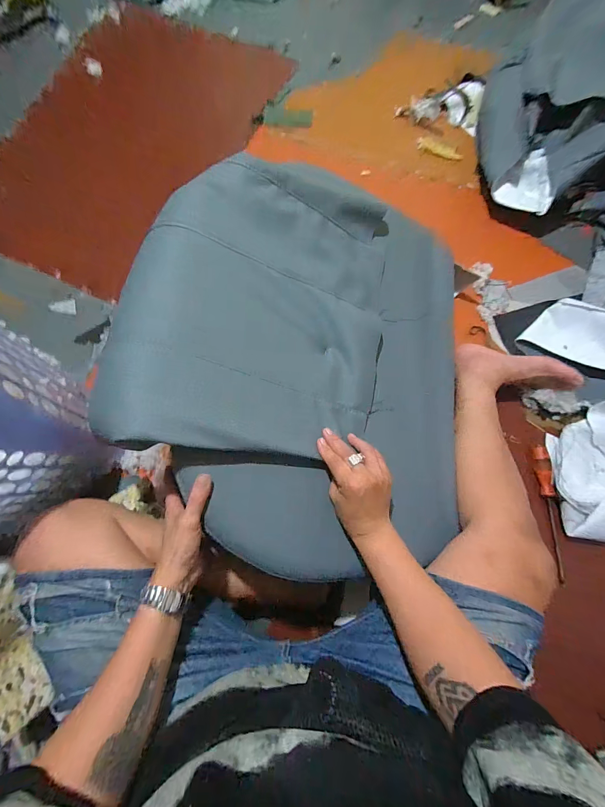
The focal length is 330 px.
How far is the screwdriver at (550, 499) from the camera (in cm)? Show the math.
Edge pixels: (538, 445), (563, 584)
Actual size across the view ≈ 28.3 cm
Size in the image = √((563 − 538)² + (584 − 445)²) = 141 px
Distance = focal length × actual size ÷ size in the image = 330 × 28.3 ÷ 141 = 66.2 cm
